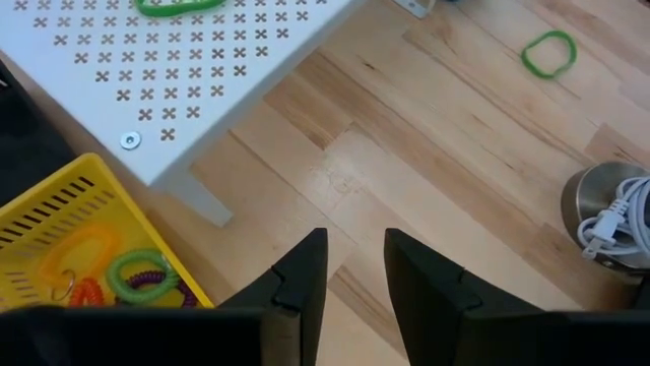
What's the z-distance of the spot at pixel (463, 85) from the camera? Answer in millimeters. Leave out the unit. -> 338
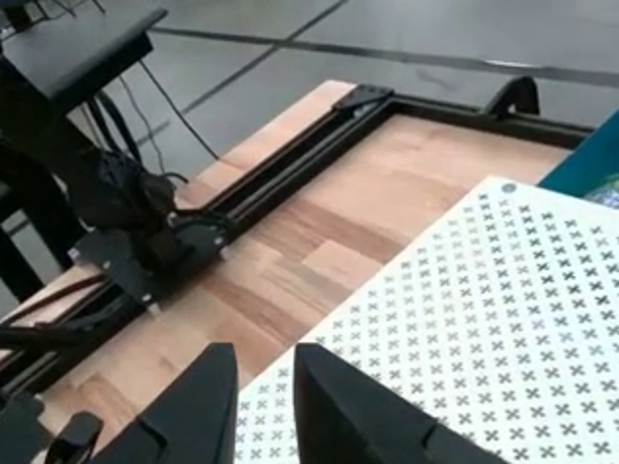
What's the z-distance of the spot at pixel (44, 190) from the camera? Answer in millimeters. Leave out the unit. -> 1039
